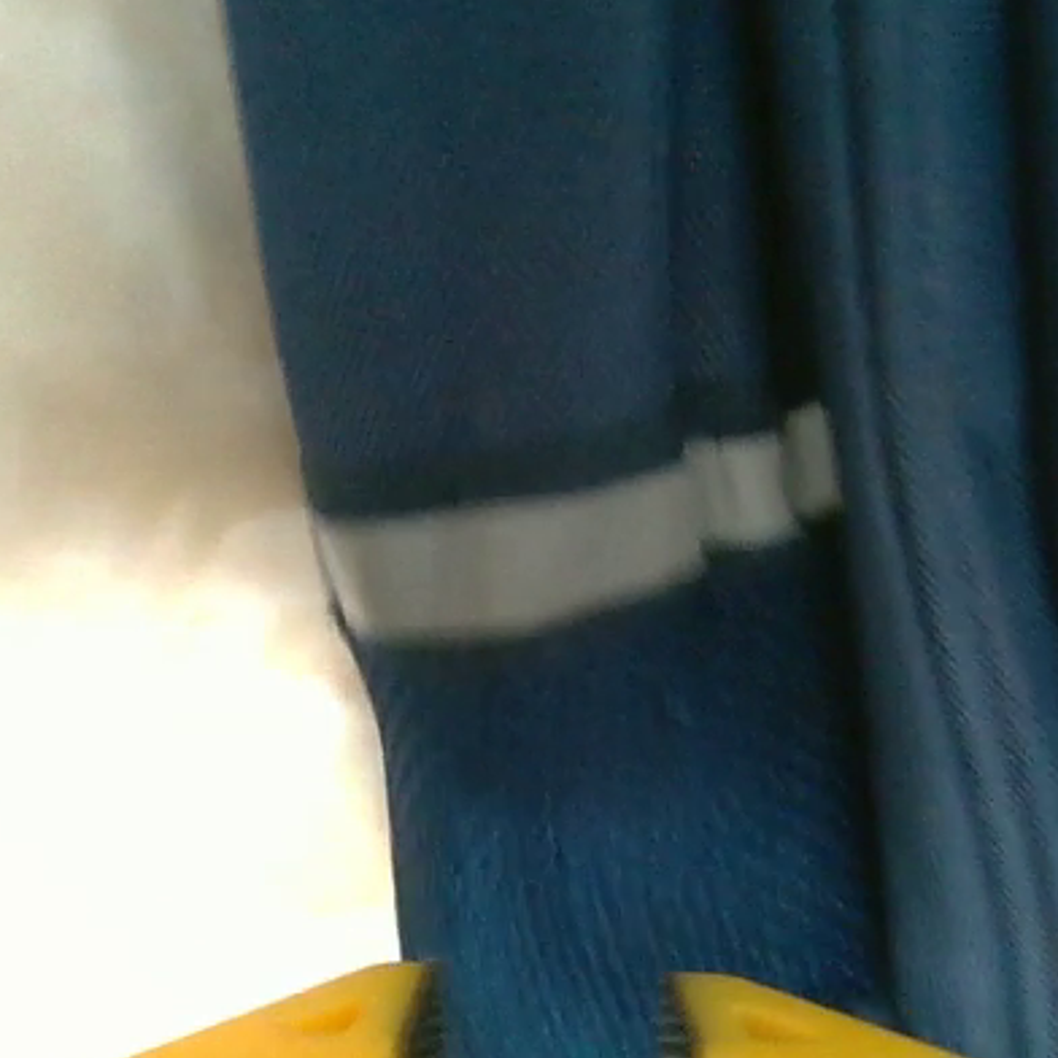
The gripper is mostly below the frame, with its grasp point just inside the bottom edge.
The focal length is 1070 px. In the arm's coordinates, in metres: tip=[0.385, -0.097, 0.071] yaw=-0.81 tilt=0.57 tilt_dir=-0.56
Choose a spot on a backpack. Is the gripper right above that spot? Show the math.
Backpack: pixel (859, 403)
Going straight down, the gripper lands at: (437, 901)
Error right in the image ≈ 0.044 m
Error up in the image ≈ 0.051 m
Image right, in the arm's axes = (cos(yaw), sin(yaw)) = (cos(-0.81), sin(-0.81)) = (0.689, -0.724)
Image up, in the arm's axes = (-sin(yaw), cos(yaw)) = (0.724, 0.689)
Move = error right × image right + error up × image up = 0.044 × (0.689, -0.724) + 0.051 × (0.724, 0.689) = (0.067, 0.003) m
New position = tip + move = (0.385, -0.097) + (0.067, 0.003) = (0.452, -0.094) m
Distance to move = √(0.067² + 0.003²) = 0.067 m
Lined up (within 0.02 m)? 0.067 ≥ 0.02, so no
